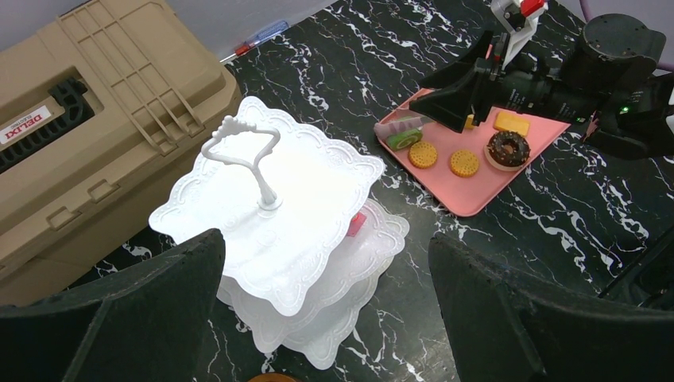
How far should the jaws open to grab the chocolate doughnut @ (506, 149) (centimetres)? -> 7.0 cm wide.
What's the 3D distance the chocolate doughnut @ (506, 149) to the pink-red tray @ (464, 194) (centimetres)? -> Approximately 10.5 cm.
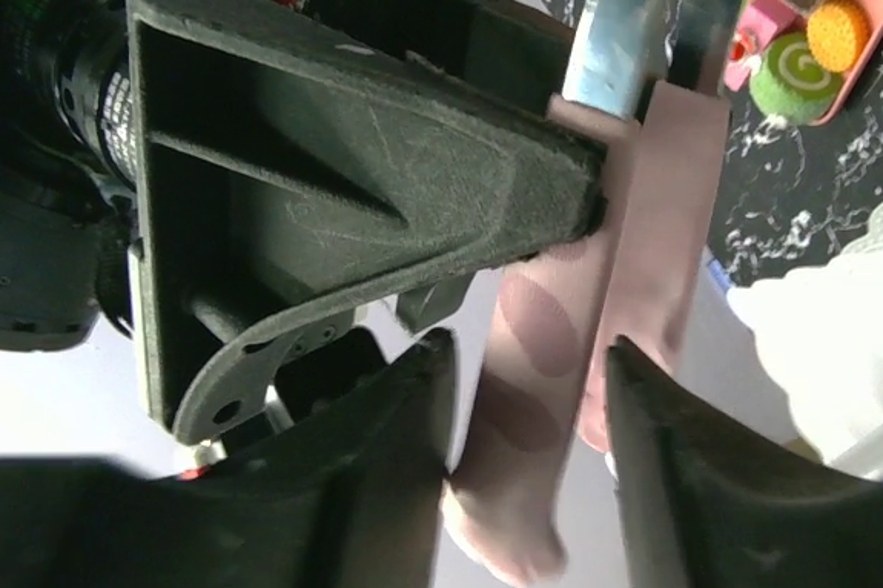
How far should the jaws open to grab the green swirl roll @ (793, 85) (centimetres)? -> 5.8 cm wide.
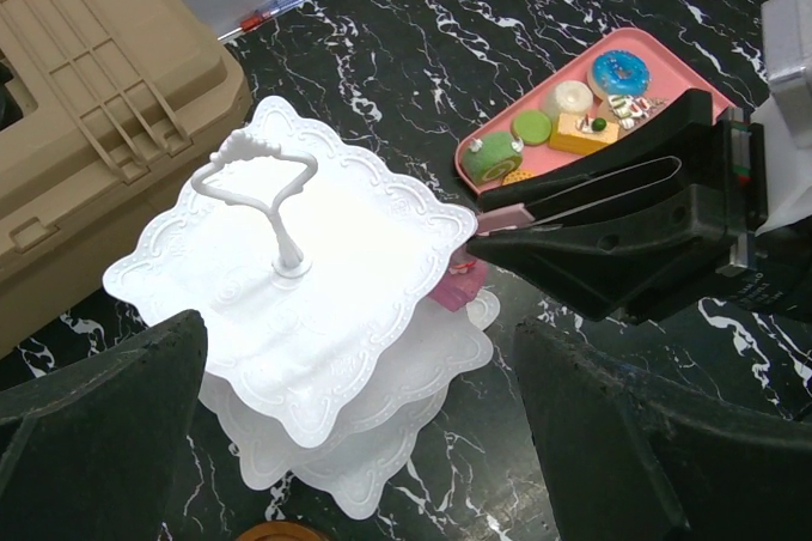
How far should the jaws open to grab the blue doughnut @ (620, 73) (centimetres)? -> 6.7 cm wide.
